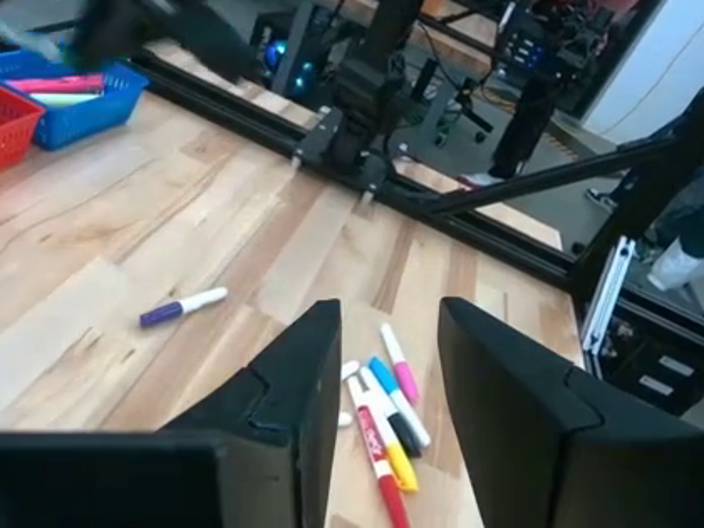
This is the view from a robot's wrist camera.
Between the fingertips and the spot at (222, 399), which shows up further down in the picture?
the spot at (222, 399)

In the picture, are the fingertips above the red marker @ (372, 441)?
yes

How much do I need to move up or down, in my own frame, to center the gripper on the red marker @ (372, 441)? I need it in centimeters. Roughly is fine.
down by 24cm

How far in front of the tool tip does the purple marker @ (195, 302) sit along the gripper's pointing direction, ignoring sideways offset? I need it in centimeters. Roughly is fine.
31cm

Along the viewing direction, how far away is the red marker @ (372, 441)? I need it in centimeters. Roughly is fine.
42cm

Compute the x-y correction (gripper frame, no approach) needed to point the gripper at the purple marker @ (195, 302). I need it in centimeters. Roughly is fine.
left by 14cm and down by 16cm

